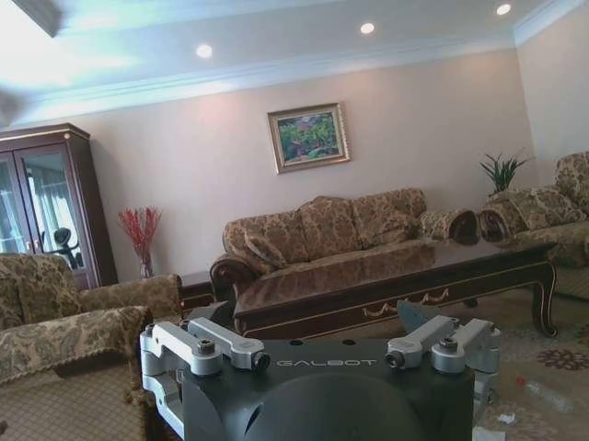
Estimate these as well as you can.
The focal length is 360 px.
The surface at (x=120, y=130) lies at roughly 11.7 ft from the camera.
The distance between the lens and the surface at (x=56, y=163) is 10.3 ft.
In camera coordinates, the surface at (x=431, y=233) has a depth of 10.7 ft.
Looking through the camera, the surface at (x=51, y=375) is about 4.2 ft away.
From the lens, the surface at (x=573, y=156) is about 9.0 ft away.
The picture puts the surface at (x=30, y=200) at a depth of 10.1 ft.
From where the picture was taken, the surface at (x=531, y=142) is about 13.4 ft away.
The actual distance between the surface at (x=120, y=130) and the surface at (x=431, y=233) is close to 10.3 ft.
